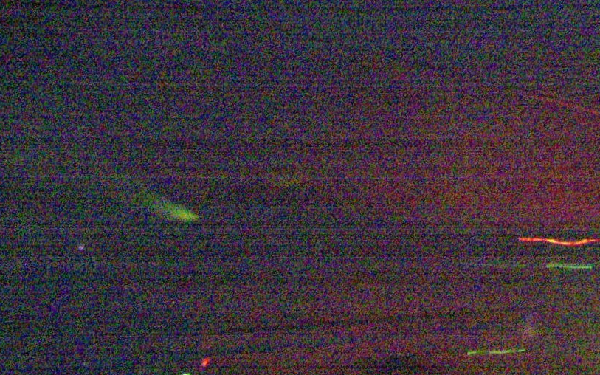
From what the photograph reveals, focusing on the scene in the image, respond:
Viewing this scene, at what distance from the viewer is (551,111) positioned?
361 cm

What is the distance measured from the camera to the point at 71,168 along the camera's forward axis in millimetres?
2096

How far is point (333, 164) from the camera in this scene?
2757 millimetres

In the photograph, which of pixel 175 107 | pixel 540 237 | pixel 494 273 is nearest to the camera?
pixel 175 107

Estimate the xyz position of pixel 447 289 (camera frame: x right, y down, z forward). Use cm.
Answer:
(63, 42, 308)

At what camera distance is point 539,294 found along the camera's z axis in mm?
3476

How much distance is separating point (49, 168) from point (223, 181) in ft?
1.88

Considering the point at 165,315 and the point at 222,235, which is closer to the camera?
the point at 165,315

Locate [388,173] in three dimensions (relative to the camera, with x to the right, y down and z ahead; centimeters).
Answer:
(36, -5, 291)

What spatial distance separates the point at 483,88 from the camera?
10.8 ft

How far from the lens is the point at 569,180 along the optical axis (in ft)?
12.0

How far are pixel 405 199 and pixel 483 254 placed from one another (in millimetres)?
509

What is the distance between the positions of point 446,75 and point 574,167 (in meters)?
1.03

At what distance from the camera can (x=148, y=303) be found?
2252 millimetres

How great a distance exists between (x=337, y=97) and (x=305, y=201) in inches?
15.4

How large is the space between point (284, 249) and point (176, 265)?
424 mm

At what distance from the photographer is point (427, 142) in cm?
308

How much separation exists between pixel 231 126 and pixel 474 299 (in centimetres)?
139

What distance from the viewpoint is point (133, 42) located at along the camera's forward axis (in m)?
2.19

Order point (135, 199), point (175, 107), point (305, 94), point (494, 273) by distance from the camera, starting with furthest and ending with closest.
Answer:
point (494, 273) → point (305, 94) → point (175, 107) → point (135, 199)

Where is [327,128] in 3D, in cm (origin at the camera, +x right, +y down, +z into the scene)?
(10, -21, 275)

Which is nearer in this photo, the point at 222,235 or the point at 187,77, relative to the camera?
the point at 187,77

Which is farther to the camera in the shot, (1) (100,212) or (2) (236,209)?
(2) (236,209)
